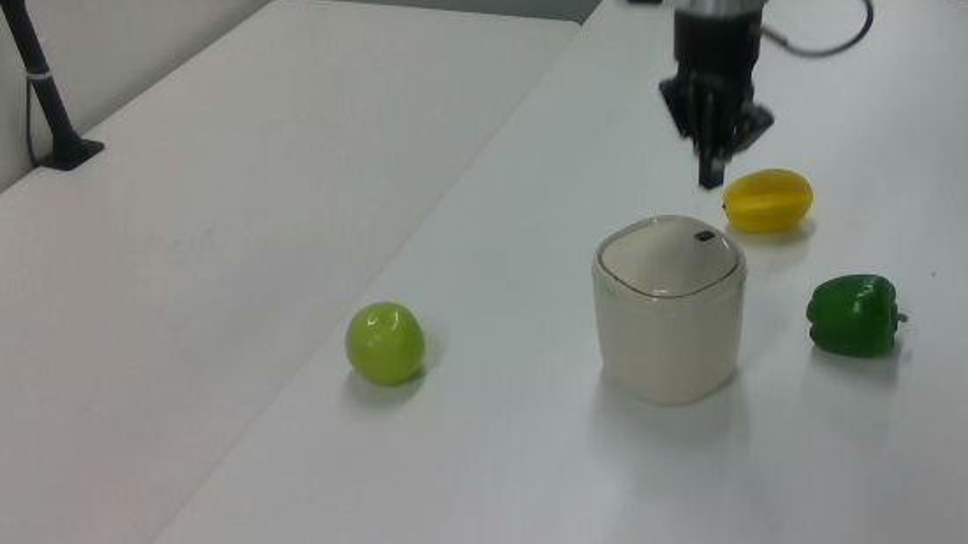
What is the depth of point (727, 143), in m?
0.94
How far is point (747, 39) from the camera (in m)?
0.89
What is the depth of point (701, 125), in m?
0.97
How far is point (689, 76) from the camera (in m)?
0.96
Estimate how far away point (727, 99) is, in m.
0.92
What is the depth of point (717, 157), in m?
0.97
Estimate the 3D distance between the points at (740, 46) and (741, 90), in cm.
3.9
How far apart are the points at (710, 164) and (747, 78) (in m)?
0.10
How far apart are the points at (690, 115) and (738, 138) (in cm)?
5.8
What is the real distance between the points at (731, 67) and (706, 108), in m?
0.05
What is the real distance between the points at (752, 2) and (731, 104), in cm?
9.3
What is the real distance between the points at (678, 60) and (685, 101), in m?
0.07
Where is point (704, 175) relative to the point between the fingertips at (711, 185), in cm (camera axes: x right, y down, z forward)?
-0.8, -0.9, -1.4
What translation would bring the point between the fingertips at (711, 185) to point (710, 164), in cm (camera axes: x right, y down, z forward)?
-0.5, -1.7, -2.5
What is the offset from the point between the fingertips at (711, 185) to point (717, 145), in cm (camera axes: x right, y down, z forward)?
-0.1, -3.3, -4.3
